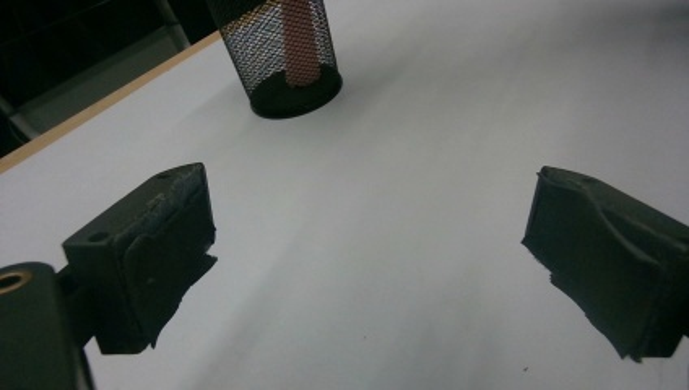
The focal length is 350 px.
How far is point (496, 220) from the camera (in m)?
0.17
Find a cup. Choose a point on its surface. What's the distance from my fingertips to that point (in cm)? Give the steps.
Where the fingertips would meet: pixel (375, 201), depth ≈ 11.2 cm
Cup: pixel (283, 56), depth ≈ 27.1 cm
Forward = object depth - fingertip depth = 27.1 - 11.2 = 15.9 cm
Right of the fingertips ≈ -5.7 cm
Down from the fingertips ≈ -10.9 cm
Distance = sqrt(forward^2 + right^2 + down^2) = sqrt(15.9^2 + (-5.7)^2 + (-10.9)^2) = 20.1 cm
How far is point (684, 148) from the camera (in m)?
0.18
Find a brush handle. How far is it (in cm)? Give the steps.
Location: (299, 41)
Edge pixels: (283, 43), (313, 41)
Apparent size = sqrt((313 - 283)^2 + (43 - 41)^2) = 30 px
True size ≈ 2.4 cm
Distance = focal length * true size / apparent size = 350 * 2.4 / 30 = 28.0 cm
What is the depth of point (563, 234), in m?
0.08
